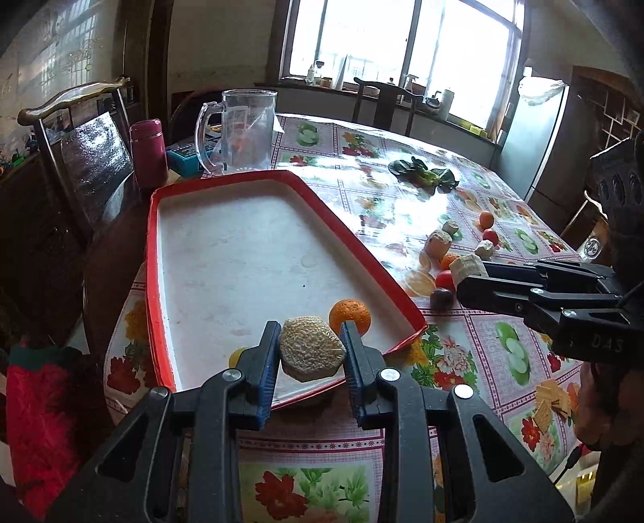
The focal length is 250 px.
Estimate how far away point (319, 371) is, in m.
0.095
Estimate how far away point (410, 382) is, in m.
0.072
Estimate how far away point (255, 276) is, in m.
0.239
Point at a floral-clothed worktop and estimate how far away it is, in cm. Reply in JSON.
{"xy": [403, 209], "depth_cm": 38.6}
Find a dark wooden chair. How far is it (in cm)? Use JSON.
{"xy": [384, 103], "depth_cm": 128.3}
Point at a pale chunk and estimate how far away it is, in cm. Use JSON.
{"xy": [312, 348], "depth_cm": 9.9}
